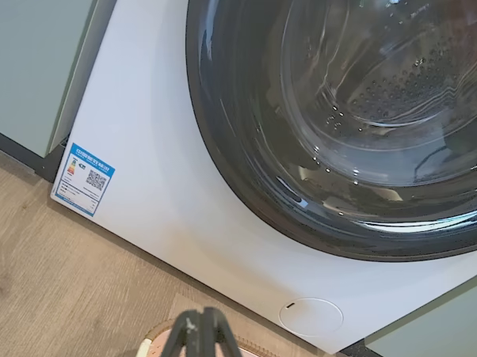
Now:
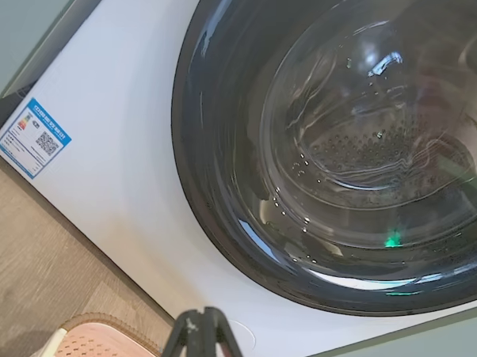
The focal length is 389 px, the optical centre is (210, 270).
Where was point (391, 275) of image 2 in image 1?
[463, 207]
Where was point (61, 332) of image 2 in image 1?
[144, 345]
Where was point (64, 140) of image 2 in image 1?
[109, 172]
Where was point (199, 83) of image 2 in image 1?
[210, 75]
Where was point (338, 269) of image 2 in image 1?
[400, 215]
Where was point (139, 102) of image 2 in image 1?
[162, 114]
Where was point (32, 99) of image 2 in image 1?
[73, 144]
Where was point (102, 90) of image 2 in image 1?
[127, 115]
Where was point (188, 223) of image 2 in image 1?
[241, 214]
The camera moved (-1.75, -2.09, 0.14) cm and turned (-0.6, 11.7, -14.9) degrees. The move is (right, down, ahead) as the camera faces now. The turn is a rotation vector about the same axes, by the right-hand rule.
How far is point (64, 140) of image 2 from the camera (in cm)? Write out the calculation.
Same point in image 1: (109, 172)
Lens distortion: small
With the camera's turn undone = (109, 172) rotated by (0.6, -11.7, 14.9) degrees = (51, 125)
Parallax in y = 125 - 140 = -15 px
Pixels from centre = 125 - 270 = -145 px
Depth = (focal length * move down - pixels from centre * move ahead) / parallax = (389 * (-2.09) - (-145) * 0.14) / (-15) = (-813.01 - (-20.3)) / (-15) = -792.71 / (-15) = 52.8 cm
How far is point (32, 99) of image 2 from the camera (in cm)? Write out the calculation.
Same point in image 1: (73, 144)
Lens distortion: small
With the camera's turn undone = (73, 144) rotated by (0.6, -11.7, 14.9) degrees = (19, 83)
Parallax in y = 83 - 99 = -16 px
Pixels from centre = 83 - 270 = -187 px
Depth = (focal length * move down - pixels from centre * move ahead) / parallax = (389 * (-2.09) - (-187) * 0.14) / (-16) = (-813.01 - (-26.18)) / (-16) = -786.83 / (-16) = 49.2 cm
